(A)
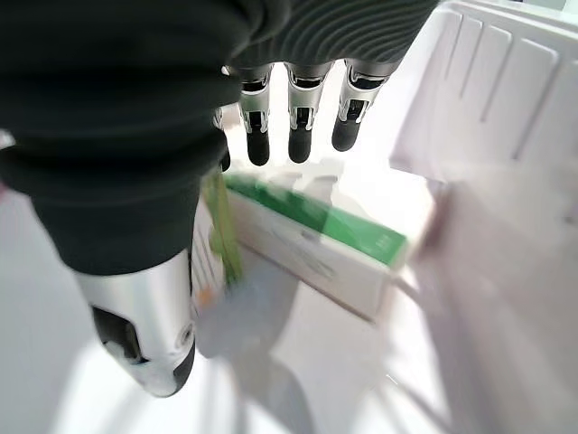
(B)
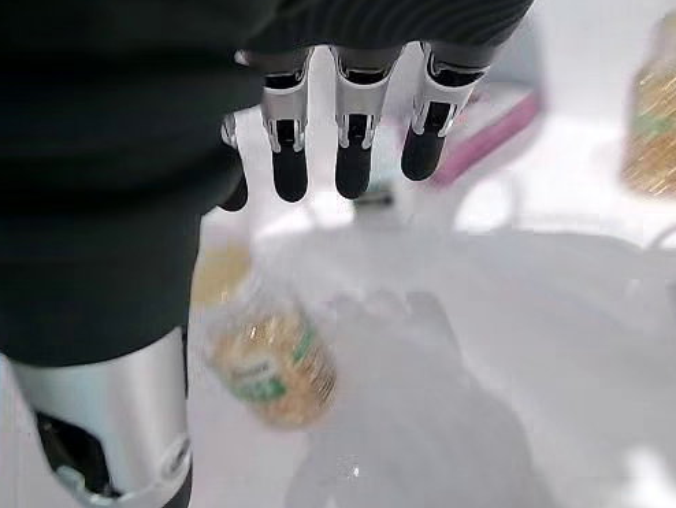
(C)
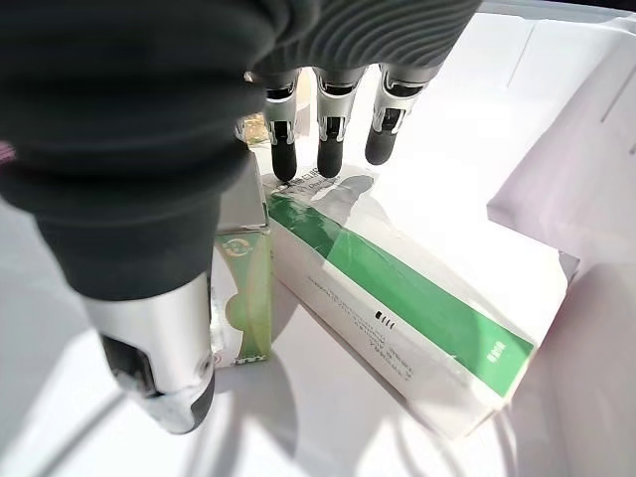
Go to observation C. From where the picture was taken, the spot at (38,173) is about forty-two millimetres away.
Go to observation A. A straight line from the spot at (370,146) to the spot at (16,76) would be one hundred ninety-six millimetres long.
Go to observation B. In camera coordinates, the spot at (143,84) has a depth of forty-seven millimetres.
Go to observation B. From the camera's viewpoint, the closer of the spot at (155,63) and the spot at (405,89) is the spot at (155,63).
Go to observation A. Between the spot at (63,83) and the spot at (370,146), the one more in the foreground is the spot at (63,83).
